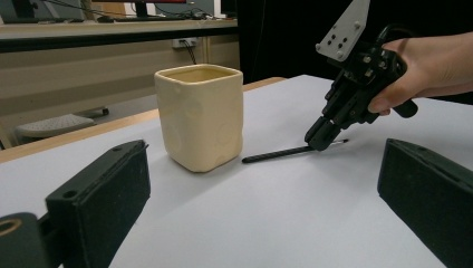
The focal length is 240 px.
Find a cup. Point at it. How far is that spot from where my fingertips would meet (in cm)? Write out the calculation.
Where the fingertips would meet: at (257, 150), depth ≈ 11.4 cm
Cup: at (202, 117), depth ≈ 24.8 cm
Forward = object depth - fingertip depth = 24.8 - 11.4 = 13.4 cm
Right of the fingertips ≈ -4.5 cm
Down from the fingertips ≈ -2.4 cm
Distance = sqrt(forward^2 + right^2 + down^2) = sqrt(13.4^2 + (-4.5)^2 + (-2.4)^2) = 14.3 cm
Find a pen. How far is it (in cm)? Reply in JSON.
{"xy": [276, 152], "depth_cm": 31.7}
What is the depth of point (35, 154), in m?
0.327
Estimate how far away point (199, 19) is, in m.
1.650
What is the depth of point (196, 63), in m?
1.674
